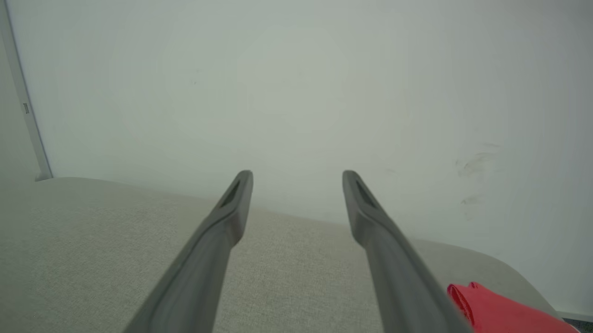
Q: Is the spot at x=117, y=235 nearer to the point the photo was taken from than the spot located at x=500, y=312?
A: no
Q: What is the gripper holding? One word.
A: Nothing
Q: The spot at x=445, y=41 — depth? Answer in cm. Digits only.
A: 47.5
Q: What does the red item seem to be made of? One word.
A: Fabric
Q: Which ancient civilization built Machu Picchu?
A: Machu Picchu was built by the Inca civilization in the 15th century.
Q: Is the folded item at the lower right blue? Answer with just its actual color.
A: Red
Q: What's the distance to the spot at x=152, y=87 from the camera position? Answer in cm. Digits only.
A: 66.3
